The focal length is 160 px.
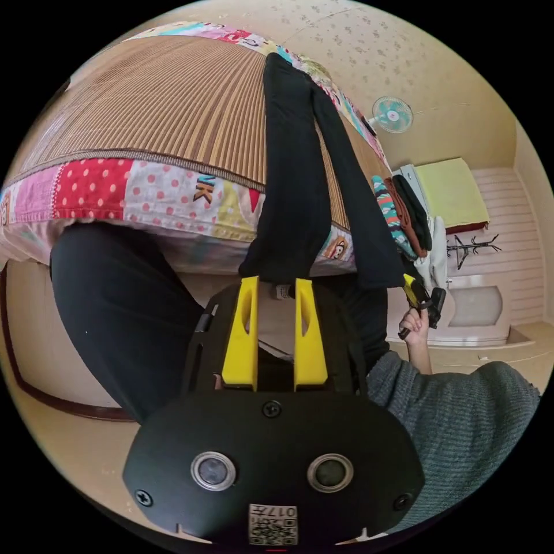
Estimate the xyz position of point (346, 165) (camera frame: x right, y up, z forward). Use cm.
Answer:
(16.8, 28.9, 33.1)

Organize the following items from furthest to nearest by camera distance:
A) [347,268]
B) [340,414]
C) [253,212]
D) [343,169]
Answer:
[347,268], [343,169], [253,212], [340,414]

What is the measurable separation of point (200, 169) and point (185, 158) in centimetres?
2.4

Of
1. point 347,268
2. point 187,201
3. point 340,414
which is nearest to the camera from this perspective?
point 340,414

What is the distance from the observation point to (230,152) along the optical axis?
176 mm

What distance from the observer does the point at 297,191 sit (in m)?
0.23

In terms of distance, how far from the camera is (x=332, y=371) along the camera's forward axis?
0.207 feet

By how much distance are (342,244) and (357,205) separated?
102mm

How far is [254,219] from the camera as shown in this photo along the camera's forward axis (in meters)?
0.22

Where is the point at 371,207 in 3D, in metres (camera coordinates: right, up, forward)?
(0.218, 0.173, 0.328)

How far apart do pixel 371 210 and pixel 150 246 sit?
1.415ft

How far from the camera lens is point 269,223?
0.22m

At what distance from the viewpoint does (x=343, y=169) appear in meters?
0.34

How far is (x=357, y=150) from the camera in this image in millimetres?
514

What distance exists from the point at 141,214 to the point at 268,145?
0.21m

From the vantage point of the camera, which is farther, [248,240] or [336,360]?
[248,240]

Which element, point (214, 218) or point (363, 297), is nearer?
point (214, 218)

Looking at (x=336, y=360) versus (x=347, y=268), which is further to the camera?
(x=347, y=268)

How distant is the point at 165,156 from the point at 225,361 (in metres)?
0.22

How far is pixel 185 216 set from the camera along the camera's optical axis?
0.546 feet

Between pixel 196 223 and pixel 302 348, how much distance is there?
0.19 meters

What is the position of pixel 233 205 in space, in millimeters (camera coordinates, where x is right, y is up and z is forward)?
(-60, 97, 194)

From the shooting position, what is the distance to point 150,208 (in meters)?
0.14
